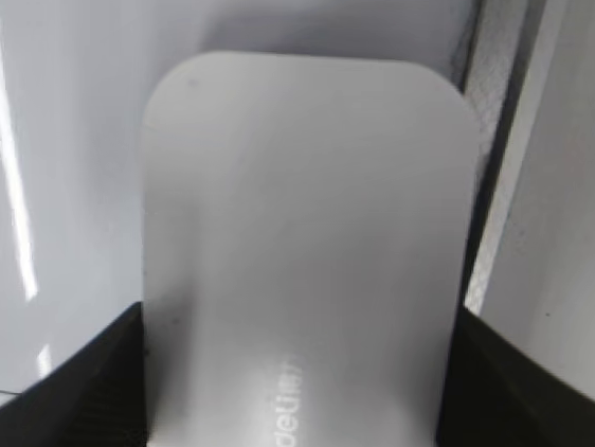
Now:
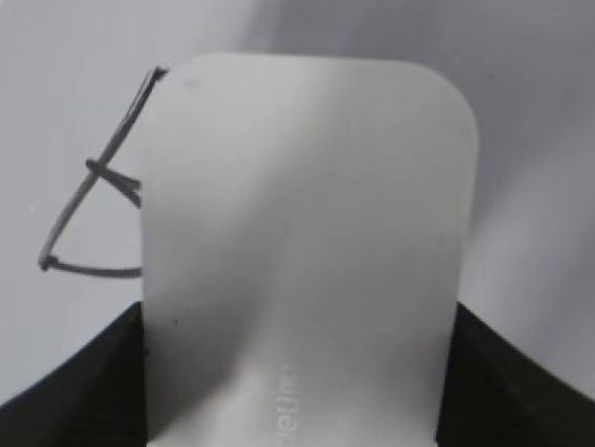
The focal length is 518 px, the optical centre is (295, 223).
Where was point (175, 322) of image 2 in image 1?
moved
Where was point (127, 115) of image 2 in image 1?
out of view
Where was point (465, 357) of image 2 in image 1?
on the gripper
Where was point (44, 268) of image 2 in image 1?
out of view
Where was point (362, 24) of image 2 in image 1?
out of view
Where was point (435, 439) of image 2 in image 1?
on the gripper
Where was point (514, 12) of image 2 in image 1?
out of view
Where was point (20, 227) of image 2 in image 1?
out of view
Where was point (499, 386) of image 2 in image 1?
on the gripper
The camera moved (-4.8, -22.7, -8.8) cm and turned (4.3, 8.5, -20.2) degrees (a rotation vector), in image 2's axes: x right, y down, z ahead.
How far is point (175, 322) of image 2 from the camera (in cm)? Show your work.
In image 1: it moved, so can't triangulate
Depth ~ 10.4 cm
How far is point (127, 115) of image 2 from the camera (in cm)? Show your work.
In image 1: out of view, so can't triangulate
Depth ~ 16.4 cm
